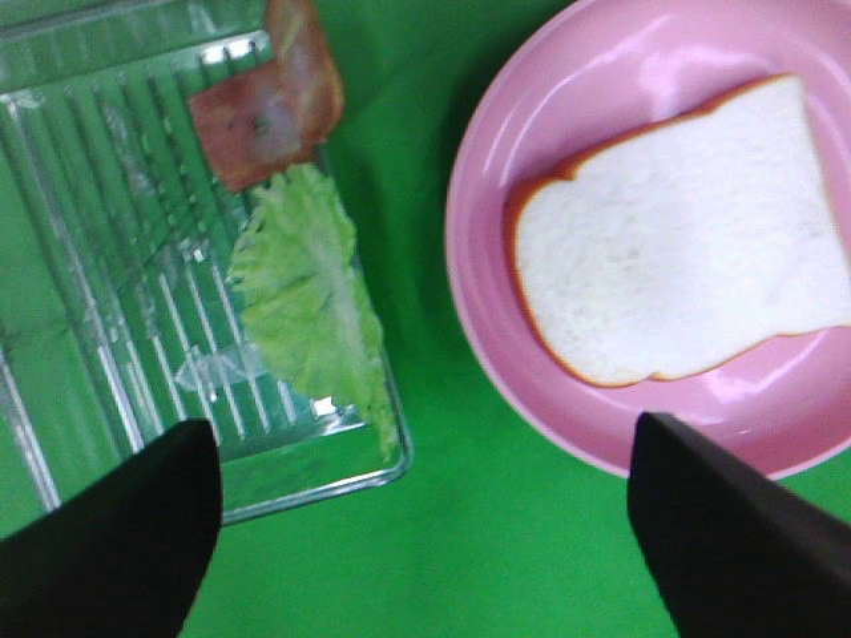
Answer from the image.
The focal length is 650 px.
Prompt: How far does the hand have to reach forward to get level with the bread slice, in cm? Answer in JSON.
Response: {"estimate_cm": 14.6}

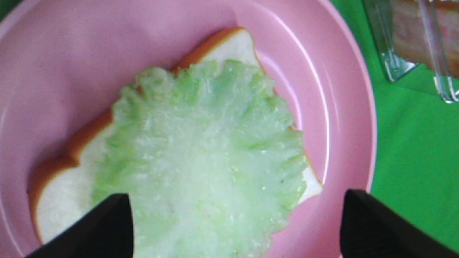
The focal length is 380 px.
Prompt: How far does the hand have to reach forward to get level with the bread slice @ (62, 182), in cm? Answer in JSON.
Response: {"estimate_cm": 4.1}

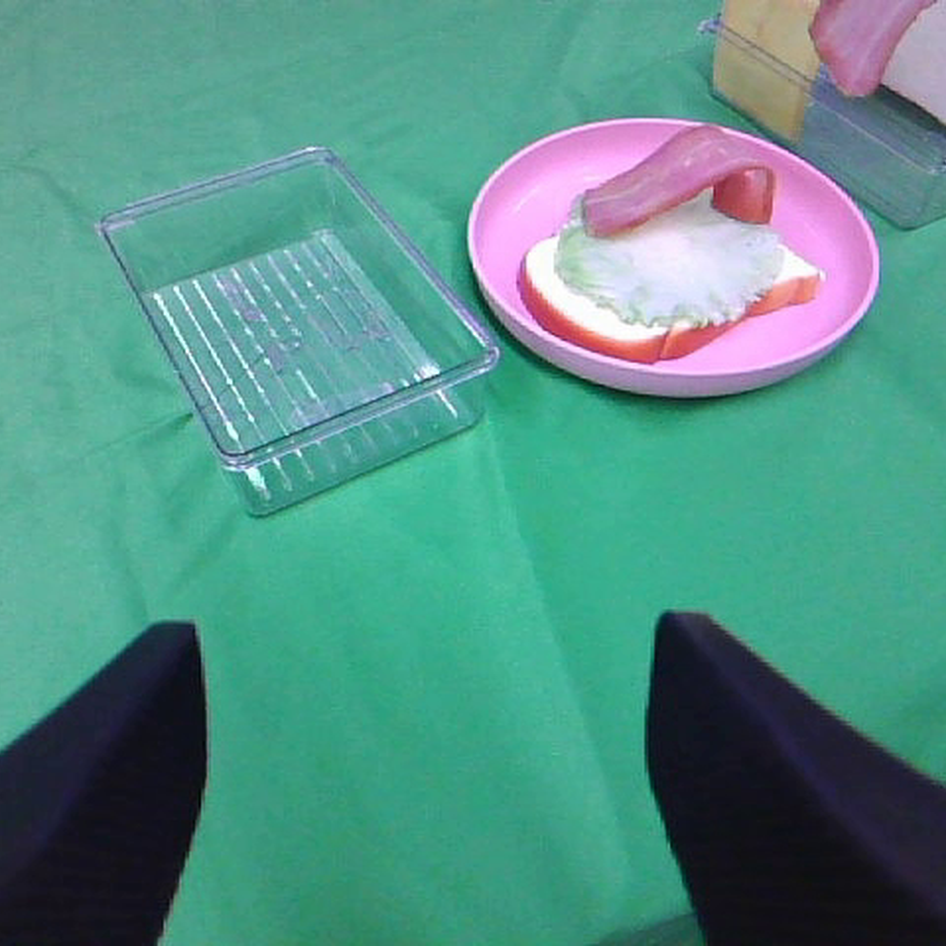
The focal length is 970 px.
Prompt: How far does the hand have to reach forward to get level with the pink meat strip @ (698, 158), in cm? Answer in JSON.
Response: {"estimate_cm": 42.1}

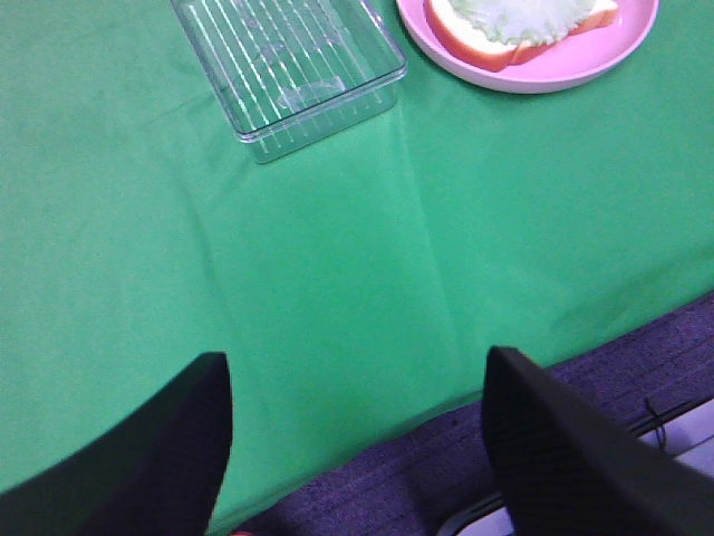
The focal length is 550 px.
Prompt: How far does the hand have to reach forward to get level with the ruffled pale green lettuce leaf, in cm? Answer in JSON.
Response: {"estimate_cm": 36.3}

